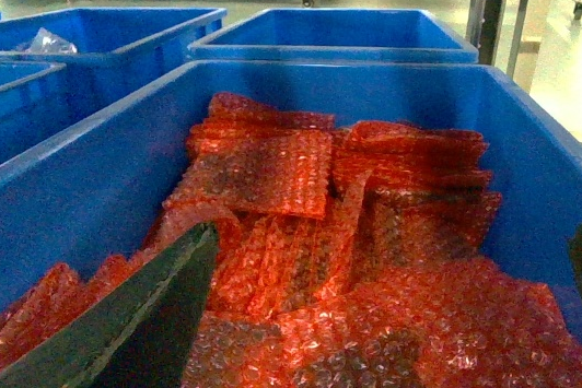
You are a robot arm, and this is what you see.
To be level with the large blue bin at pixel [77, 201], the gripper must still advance 15 centimeters.
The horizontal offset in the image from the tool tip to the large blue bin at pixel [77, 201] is 19 centimeters to the left.
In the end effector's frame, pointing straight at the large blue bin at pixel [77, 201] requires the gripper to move down.
